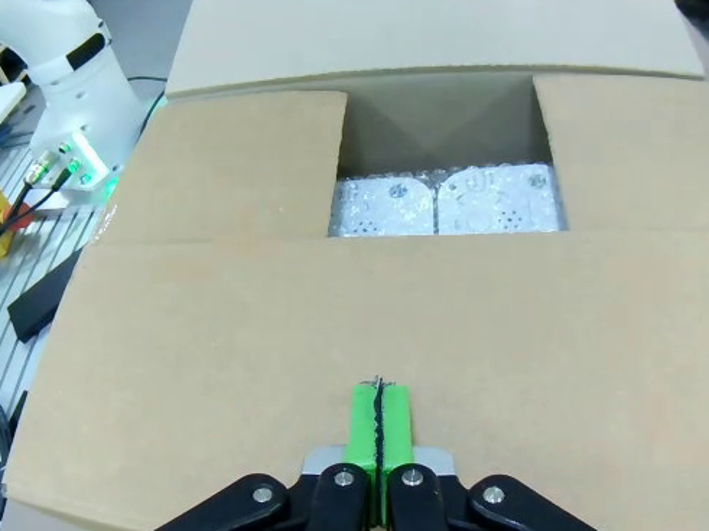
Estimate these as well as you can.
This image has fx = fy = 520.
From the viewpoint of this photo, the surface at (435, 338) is 171 millimeters away.
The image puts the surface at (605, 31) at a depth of 265 millimeters.
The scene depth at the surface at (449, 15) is 286 millimeters.
